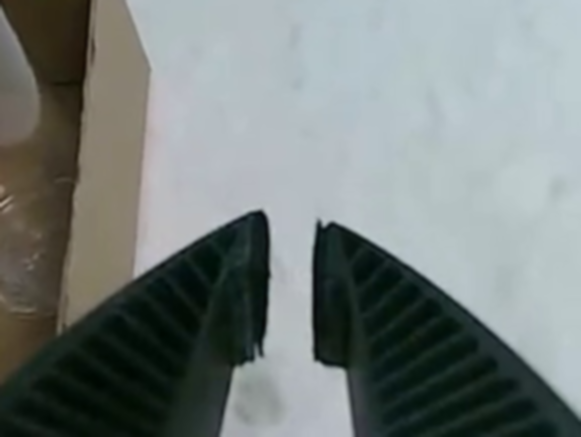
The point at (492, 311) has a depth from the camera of 24.3 centimetres.
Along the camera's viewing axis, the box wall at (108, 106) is 24.9 centimetres out.
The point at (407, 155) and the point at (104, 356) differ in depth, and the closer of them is the point at (104, 356).
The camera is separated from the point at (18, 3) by 26.9 centimetres.
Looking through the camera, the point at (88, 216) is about 22.0 centimetres away.
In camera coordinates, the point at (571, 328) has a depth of 23.7 centimetres.
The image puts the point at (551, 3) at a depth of 30.6 centimetres.
